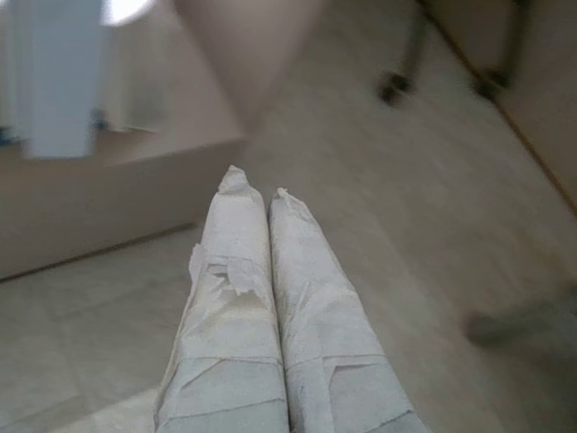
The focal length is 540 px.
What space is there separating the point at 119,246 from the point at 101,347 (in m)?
0.261

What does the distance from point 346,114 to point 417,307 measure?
688 mm

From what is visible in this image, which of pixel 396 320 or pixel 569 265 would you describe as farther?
pixel 569 265

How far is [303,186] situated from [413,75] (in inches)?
25.09

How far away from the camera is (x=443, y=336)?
1.629 meters

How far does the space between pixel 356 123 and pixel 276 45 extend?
95.0 cm

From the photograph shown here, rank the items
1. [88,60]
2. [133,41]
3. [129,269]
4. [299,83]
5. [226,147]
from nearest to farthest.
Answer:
[88,60] < [133,41] < [226,147] < [129,269] < [299,83]

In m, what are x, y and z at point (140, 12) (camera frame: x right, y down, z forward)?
(-0.228, -0.312, 0.823)

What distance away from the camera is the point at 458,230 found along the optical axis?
6.081 feet

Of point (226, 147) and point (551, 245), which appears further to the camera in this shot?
point (551, 245)

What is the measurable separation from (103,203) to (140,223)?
0.603 feet

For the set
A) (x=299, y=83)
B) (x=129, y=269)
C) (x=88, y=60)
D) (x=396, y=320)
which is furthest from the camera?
(x=299, y=83)

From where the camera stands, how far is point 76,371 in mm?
1154

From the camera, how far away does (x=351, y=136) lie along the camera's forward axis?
6.097ft

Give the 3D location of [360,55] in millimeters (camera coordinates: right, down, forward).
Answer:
(253, -582, 2049)

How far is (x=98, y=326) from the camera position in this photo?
4.003ft

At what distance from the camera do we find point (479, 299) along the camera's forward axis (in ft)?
5.748

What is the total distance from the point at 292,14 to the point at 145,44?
0.810 feet

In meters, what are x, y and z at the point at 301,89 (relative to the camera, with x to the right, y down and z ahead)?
(0.037, -0.425, 1.856)

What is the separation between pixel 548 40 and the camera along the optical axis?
2.038 m

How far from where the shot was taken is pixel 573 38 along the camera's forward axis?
197.8 centimetres

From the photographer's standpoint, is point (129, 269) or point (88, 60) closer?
point (88, 60)

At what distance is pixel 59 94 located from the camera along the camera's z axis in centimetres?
29.7
